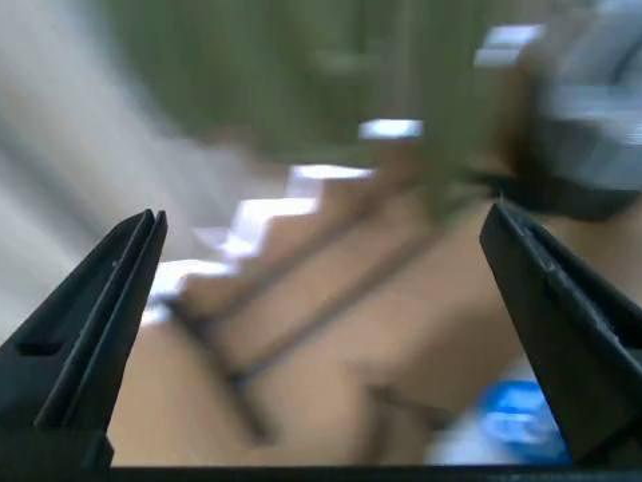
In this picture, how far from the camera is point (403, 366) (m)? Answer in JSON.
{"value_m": 0.851}
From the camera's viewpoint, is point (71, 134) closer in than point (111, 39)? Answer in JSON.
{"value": false}
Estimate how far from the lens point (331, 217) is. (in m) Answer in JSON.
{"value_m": 1.046}
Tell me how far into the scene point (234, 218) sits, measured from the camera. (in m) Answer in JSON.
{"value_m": 0.996}
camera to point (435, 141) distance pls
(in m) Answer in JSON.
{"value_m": 0.521}
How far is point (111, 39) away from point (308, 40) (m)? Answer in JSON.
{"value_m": 0.265}
